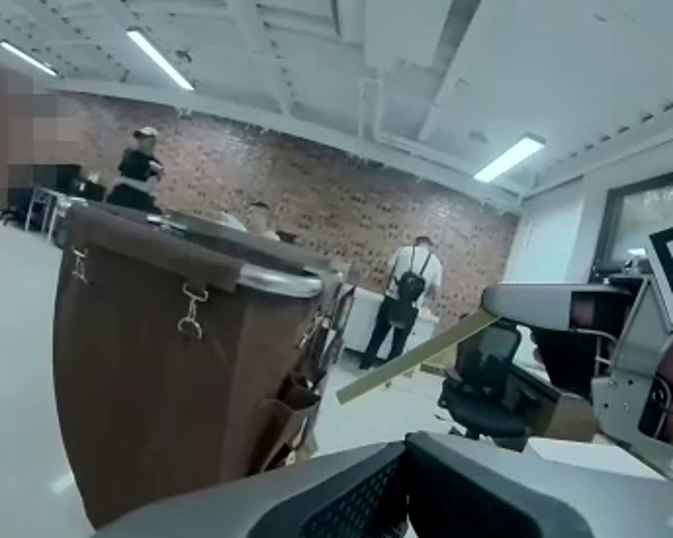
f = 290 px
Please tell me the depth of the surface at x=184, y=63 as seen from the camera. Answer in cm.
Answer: Along the camera's viewing axis, the surface at x=184, y=63 is 286.3 cm out.
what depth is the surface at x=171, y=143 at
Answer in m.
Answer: The surface at x=171, y=143 appears at a camera distance of 3.894 m.
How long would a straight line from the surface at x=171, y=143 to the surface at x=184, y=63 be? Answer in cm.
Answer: The 3D distance between the surface at x=171, y=143 and the surface at x=184, y=63 comes to 130.4 cm.
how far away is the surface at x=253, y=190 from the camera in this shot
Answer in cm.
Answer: Looking through the camera, the surface at x=253, y=190 is about 376.5 cm away.
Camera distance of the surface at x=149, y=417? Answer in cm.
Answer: From where the picture was taken, the surface at x=149, y=417 is about 35.3 cm away.
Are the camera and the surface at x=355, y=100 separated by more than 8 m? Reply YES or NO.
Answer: NO.
